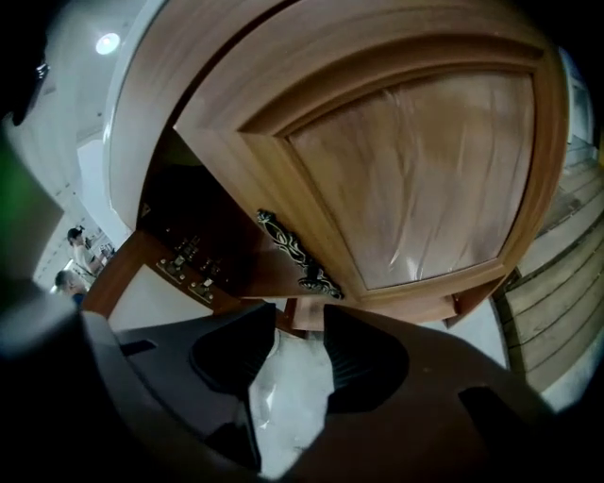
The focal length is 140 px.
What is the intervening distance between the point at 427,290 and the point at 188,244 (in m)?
0.43

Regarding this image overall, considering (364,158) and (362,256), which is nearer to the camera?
(364,158)

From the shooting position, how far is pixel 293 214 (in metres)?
0.09

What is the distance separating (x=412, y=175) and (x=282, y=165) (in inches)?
2.87

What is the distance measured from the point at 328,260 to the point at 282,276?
0.627 ft

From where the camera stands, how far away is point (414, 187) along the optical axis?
0.07 meters

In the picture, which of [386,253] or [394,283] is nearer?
[386,253]

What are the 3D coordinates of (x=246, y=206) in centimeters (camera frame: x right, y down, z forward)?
(-3.7, -2.2, 9.3)

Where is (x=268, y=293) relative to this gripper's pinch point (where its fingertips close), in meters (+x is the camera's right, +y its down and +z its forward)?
(-0.061, 0.062, 0.176)

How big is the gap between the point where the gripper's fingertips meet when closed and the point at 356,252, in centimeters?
6.9

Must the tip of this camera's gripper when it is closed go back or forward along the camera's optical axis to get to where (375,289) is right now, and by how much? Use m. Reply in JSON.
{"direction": "forward", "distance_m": 0.050}

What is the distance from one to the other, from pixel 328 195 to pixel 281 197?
0.03 metres

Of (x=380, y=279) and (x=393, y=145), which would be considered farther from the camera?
(x=380, y=279)

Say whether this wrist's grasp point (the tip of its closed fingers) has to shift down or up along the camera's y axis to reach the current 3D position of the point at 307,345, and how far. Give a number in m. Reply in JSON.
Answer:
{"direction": "down", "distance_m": 0.406}

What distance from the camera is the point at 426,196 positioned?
7.0cm

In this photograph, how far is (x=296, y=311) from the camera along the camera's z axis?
52.7cm

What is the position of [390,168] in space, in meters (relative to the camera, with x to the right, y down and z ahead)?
(0.048, -0.038, 0.065)

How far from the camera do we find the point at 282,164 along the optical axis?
0.235 ft

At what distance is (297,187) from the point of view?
8.0 cm

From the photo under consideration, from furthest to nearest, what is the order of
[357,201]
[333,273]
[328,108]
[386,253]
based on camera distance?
[333,273]
[386,253]
[357,201]
[328,108]

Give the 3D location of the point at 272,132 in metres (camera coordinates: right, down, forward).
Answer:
(-0.014, -0.052, 0.060)

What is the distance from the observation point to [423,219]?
0.08 metres

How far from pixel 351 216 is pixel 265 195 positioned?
58 millimetres

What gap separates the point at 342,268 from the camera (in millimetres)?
129

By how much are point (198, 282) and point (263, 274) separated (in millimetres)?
147

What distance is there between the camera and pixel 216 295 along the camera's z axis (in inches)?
11.30

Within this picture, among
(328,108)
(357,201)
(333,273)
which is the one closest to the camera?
(328,108)
